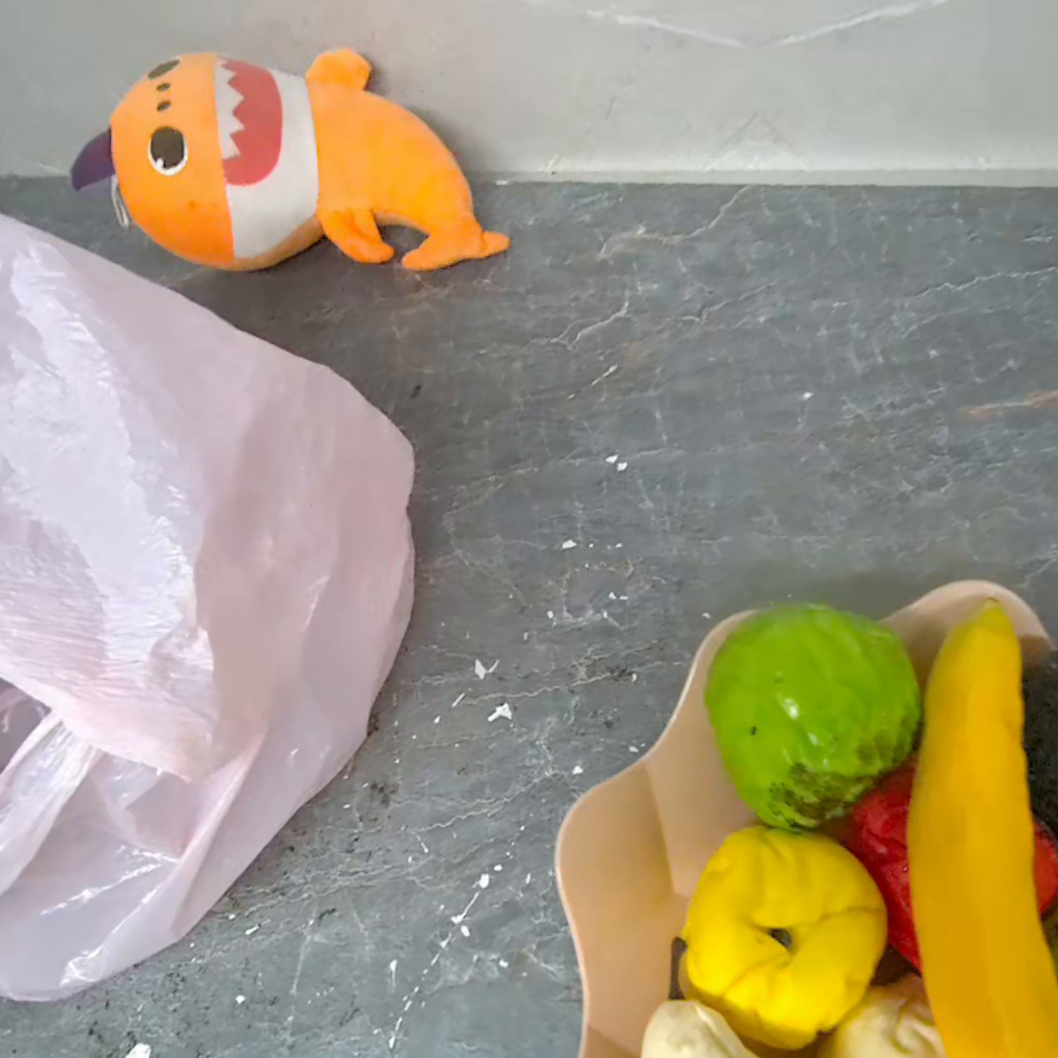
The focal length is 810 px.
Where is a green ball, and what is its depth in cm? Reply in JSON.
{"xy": [811, 697], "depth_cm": 25.9}
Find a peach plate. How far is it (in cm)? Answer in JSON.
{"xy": [649, 824], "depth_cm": 30.5}
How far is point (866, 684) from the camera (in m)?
0.26
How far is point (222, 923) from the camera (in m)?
0.35
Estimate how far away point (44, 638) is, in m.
0.22
